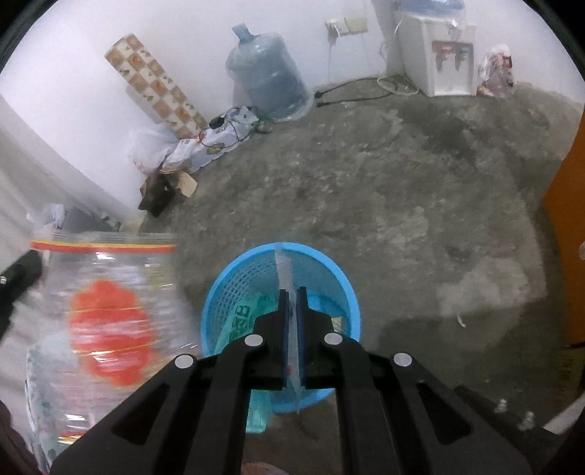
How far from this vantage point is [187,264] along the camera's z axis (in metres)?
0.727

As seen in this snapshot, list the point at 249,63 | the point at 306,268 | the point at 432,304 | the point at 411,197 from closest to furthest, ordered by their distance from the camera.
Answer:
the point at 306,268 < the point at 432,304 < the point at 411,197 < the point at 249,63

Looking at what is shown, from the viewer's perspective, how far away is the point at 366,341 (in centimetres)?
41.6

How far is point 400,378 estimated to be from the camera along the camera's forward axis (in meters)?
0.057

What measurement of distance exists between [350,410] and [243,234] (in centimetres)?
65.2

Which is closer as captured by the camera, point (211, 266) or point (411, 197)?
point (411, 197)

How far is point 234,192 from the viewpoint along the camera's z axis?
2.588 ft

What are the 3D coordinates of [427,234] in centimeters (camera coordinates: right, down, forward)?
(32.3, -1.4, 45.8)

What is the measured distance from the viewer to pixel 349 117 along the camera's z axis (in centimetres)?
74.3

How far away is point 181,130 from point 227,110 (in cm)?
26.7

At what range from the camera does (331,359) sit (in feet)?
0.241

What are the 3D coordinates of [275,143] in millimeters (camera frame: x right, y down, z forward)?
(-51, -380, 830)

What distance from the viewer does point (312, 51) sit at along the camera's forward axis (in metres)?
0.758

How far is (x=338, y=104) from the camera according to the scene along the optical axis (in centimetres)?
80.9

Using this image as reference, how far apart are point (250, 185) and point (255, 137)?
30.3 cm

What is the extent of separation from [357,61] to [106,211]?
1.546 meters

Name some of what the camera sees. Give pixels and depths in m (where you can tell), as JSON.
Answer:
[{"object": "big blue water jug", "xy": [270, 76]}, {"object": "white wall", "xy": [175, 22]}, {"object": "thin clear plastic packet", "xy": [283, 270]}, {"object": "rough grey concrete floor", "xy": [384, 190], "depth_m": 0.552}, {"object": "large clear zip bag", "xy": [106, 311]}, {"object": "white water dispenser", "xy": [434, 54]}]
